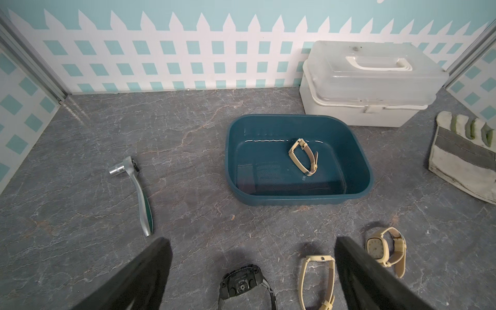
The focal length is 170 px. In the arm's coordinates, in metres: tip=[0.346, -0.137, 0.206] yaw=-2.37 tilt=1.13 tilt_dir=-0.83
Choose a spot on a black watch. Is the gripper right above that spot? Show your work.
Black watch: at (245, 278)
Spot straight below the gripper: (243, 273)
Error right in the image ≈ 0.003 m
Error up in the image ≈ -0.004 m
Image right, in the arm's axes = (cos(yaw), sin(yaw)) = (cos(-2.37), sin(-2.37)) = (-0.717, -0.697)
Image up, in the arm's axes = (-sin(yaw), cos(yaw)) = (0.697, -0.717)
Move = error right * image right + error up * image up = 0.003 * (-0.717, -0.697) + (-0.004) * (0.697, -0.717) = (-0.005, 0.001) m
Target = tip + move = (0.346, -0.137) + (-0.005, 0.001) = (0.341, -0.136) m
Length of the move = sqrt((-0.005)^2 + 0.001^2) = 0.005 m
Lined up (within 0.02 m)? 0.005 < 0.02, so yes
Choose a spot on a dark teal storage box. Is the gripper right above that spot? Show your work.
Dark teal storage box: at (266, 180)
Spot straight below the gripper: (243, 273)
Error right in the image ≈ 0.042 m
Error up in the image ≈ 0.145 m
Image right, in the arm's axes = (cos(yaw), sin(yaw)) = (cos(-2.37), sin(-2.37)) = (-0.717, -0.697)
Image up, in the arm's axes = (-sin(yaw), cos(yaw)) = (0.697, -0.717)
Move = error right * image right + error up * image up = 0.042 * (-0.717, -0.697) + 0.145 * (0.697, -0.717) = (0.071, -0.133) m
Target = tip + move = (0.346, -0.137) + (0.071, -0.133) = (0.417, -0.270) m
Length of the move = sqrt(0.071^2 + (-0.133)^2) = 0.151 m
Lined up (within 0.02 m)? 0.151 >= 0.02, so no
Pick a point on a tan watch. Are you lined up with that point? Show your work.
Tan watch: at (378, 248)
Spot straight below the gripper: (243, 273)
Error right in the image ≈ 0.209 m
Error up in the image ≈ 0.034 m
Image right, in the arm's axes = (cos(yaw), sin(yaw)) = (cos(-2.37), sin(-2.37)) = (-0.717, -0.697)
Image up, in the arm's axes = (-sin(yaw), cos(yaw)) = (0.697, -0.717)
Move = error right * image right + error up * image up = 0.209 * (-0.717, -0.697) + 0.034 * (0.697, -0.717) = (-0.126, -0.170) m
Target = tip + move = (0.346, -0.137) + (-0.126, -0.170) = (0.220, -0.307) m
Length of the move = sqrt((-0.126)^2 + (-0.170)^2) = 0.212 m
Lined up (within 0.02 m)? 0.212 >= 0.02, so no
